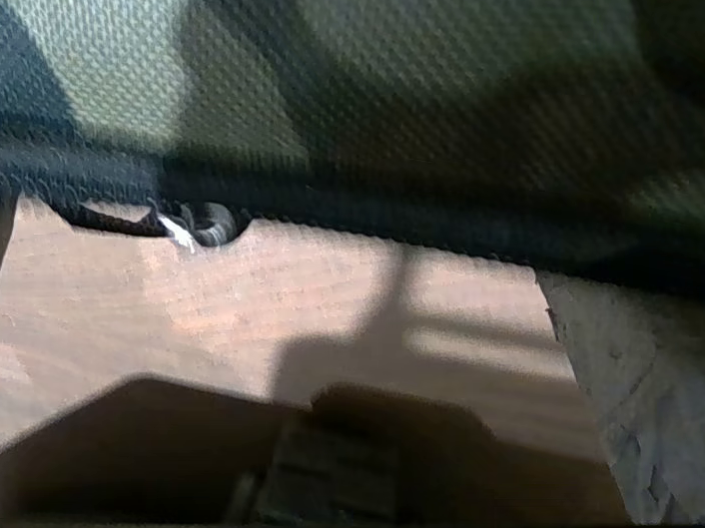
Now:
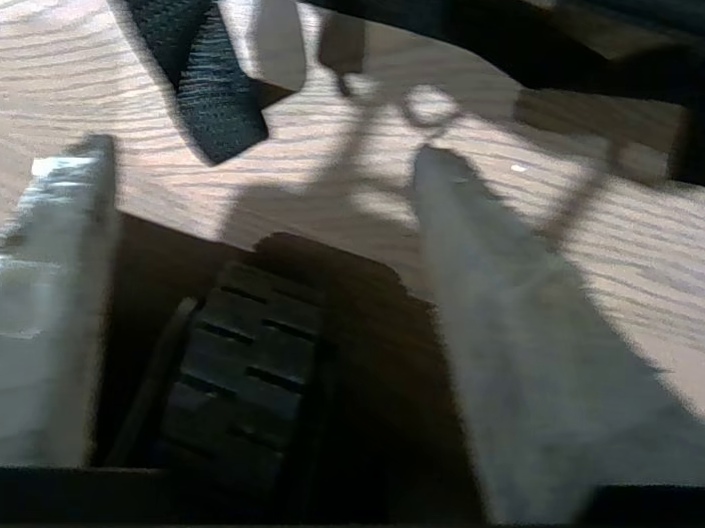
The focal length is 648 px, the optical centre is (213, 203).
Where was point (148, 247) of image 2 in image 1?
[194, 413]
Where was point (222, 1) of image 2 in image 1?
hidden
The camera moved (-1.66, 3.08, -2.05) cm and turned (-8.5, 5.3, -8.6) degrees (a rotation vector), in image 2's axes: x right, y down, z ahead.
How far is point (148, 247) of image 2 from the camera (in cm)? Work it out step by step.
Match in image 1: (194, 413)
Lens distortion: small
With the camera's turn undone = (194, 413) rotated by (8.5, -5.3, 8.6) degrees = (112, 303)
Parallax in y = 303 - 247 = 56 px
Pixels from centre = 303 - 203 = 100 px
Depth = (focal length · move down - pixels from centre · move ahead) / parallax = (648 · 3.08 - 100 · (-2.05)) / 56 = (1995.84 - (-205)) / 56 = 2200.84 / 56 = 39.3 cm
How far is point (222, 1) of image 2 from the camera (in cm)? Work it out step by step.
Match in image 1: hidden, so can't triangulate
Estimated depth ≈ 28.9 cm
